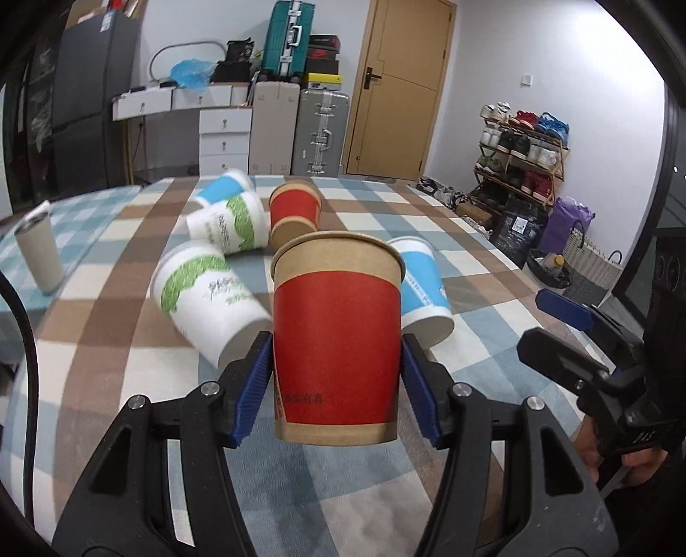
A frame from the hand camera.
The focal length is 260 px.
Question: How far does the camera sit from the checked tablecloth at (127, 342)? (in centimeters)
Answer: 16.5 centimetres

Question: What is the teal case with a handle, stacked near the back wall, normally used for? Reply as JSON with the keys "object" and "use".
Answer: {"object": "suitcase", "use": "carrying clothes and belongings when travelling"}

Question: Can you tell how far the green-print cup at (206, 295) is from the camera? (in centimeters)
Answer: 15.7 centimetres

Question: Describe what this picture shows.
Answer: A gripper holds a red and brown paper cup above a table with a checked cloth, with more paper cups lying behind it and suitcases, a door and a rack of shoes in the background.

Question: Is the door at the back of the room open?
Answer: No, it's closed.

